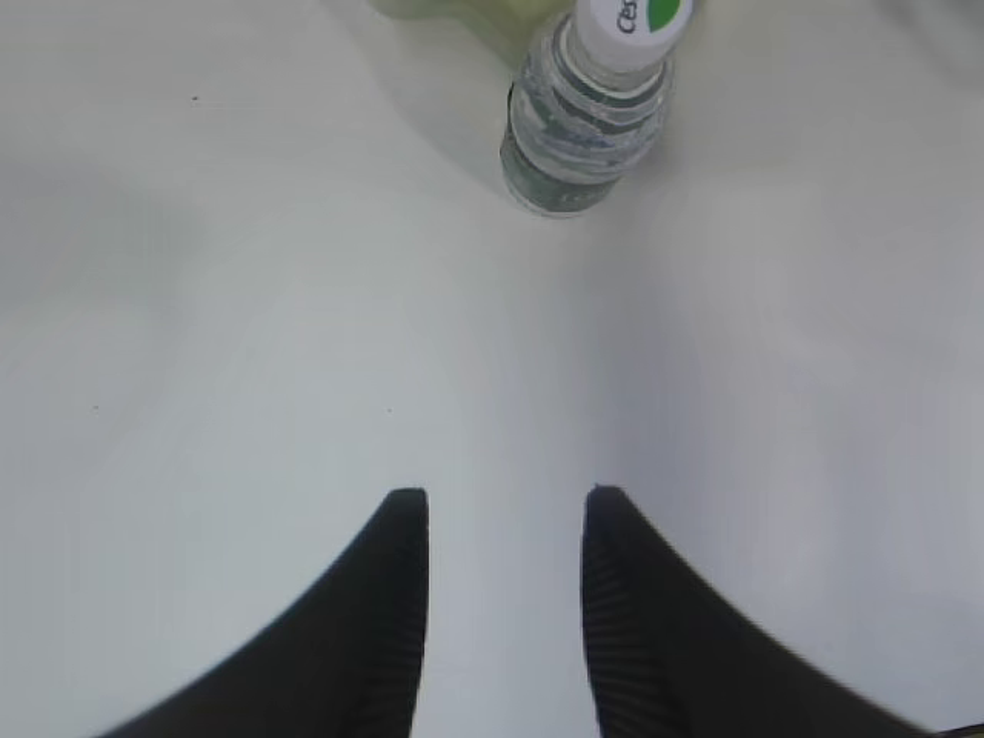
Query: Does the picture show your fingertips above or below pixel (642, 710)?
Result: Above
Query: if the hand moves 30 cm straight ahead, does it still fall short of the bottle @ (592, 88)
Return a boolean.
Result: False
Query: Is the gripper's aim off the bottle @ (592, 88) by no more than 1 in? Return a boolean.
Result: False
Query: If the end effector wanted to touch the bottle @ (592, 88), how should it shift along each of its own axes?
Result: Right 2.9 cm, up 6.5 cm and forward 16.5 cm
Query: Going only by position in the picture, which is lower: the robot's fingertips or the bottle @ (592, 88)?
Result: The robot's fingertips
